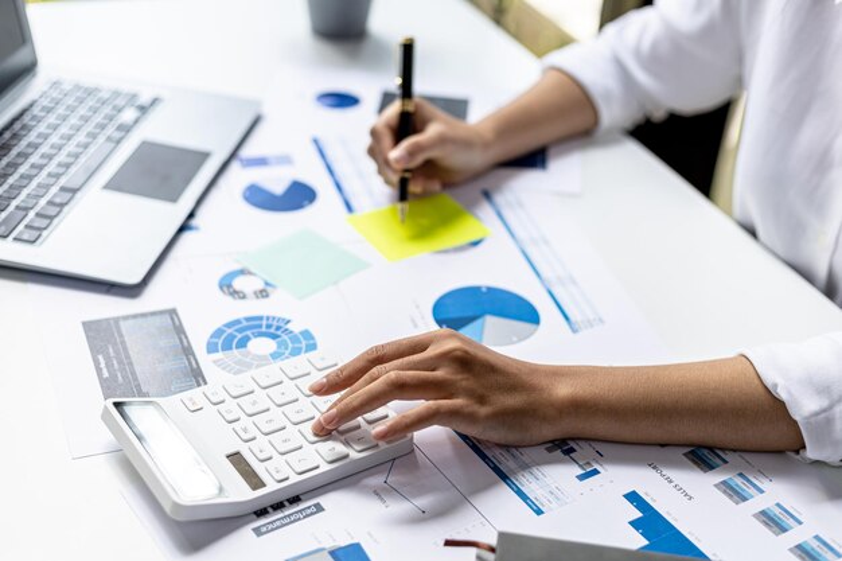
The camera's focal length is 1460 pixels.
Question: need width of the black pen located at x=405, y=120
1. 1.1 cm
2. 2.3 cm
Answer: 1

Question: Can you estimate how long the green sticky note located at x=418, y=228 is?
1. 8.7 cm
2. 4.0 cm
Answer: 1

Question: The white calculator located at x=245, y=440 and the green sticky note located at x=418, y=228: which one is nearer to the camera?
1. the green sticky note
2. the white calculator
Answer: 2

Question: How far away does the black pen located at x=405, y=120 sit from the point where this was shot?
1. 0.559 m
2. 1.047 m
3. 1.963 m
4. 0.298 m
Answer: 2

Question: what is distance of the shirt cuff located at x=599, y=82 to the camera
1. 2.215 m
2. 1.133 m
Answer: 2

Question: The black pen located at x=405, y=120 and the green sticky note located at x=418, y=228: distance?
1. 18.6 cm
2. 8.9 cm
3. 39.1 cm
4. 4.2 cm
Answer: 2

